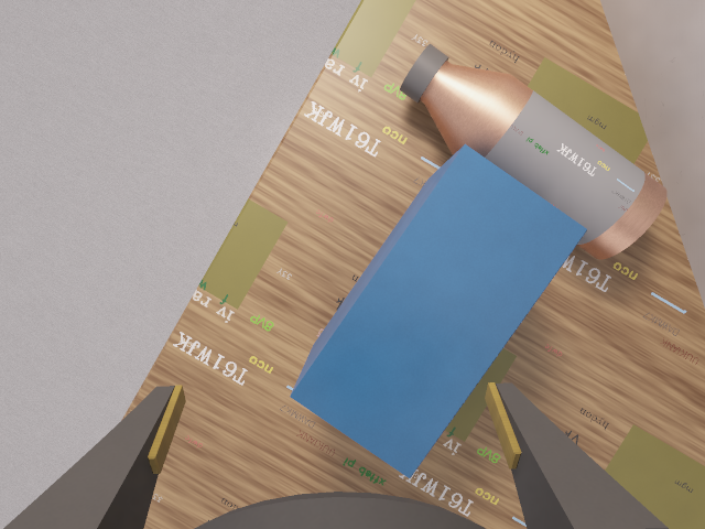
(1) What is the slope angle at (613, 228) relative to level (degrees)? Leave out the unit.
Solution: 34
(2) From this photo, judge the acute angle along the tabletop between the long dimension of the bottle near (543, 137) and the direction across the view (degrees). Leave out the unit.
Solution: 36
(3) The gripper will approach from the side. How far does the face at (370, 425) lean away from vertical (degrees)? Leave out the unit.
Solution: 90
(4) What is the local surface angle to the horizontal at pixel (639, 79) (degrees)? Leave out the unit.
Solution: 90
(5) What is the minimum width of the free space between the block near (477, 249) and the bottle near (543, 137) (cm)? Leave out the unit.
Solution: 1.4
